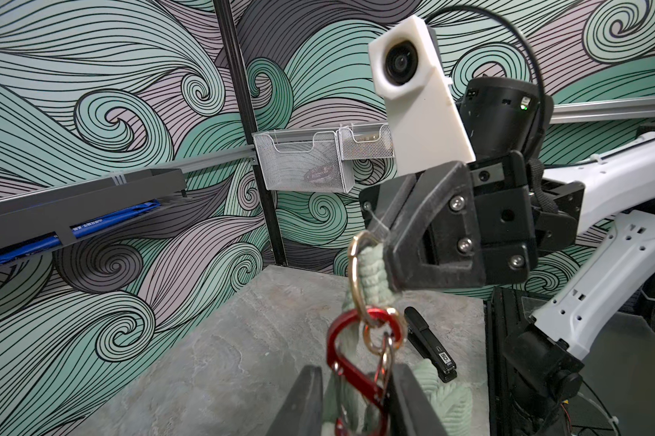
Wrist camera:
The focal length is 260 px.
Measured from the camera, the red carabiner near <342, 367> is 8.1 centimetres away.
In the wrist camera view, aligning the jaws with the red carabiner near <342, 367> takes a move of 0.4 centimetres to the left and 1.6 centimetres up.
